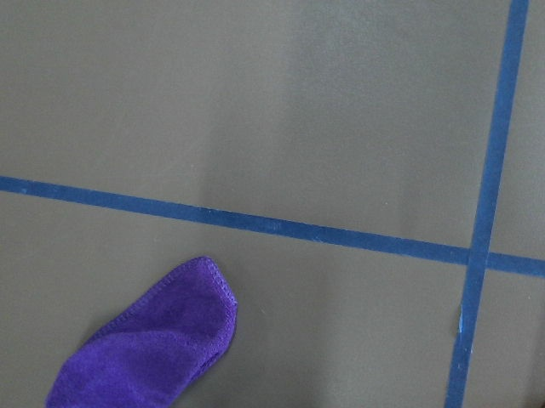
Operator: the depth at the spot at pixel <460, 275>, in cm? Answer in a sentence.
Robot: The spot at pixel <460, 275> has a depth from the camera of 22.7 cm.
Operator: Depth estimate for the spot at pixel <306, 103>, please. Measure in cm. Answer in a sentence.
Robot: The estimated depth of the spot at pixel <306, 103> from the camera is 23.7 cm.
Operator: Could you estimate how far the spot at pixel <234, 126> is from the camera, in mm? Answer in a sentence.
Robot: The estimated depth of the spot at pixel <234, 126> from the camera is 243 mm.
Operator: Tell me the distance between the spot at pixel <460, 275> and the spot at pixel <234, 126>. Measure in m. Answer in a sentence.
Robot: From the spot at pixel <460, 275> to the spot at pixel <234, 126> it is 0.160 m.
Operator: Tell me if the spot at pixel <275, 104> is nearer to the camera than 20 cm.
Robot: No
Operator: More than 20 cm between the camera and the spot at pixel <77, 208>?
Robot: Yes
